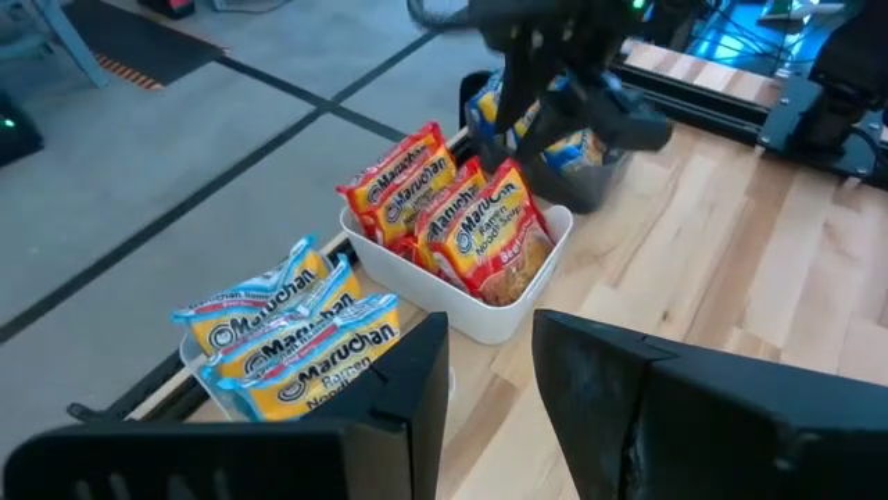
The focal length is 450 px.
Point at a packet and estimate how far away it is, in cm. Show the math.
Location: (232, 311)
Endpoints: (193, 333), (324, 258)
Apparent span = sqrt((324 - 193)^2 + (333 - 258)^2) = 151 px
Physical span: about 11.5 cm
Depth = focal length * physical span / apparent span = 450 * 11.5 / 151 = 34.3 cm
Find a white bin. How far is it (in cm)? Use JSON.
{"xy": [486, 321], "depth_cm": 39.5}
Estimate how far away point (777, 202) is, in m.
0.540
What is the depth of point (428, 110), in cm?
204.2
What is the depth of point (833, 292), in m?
0.458
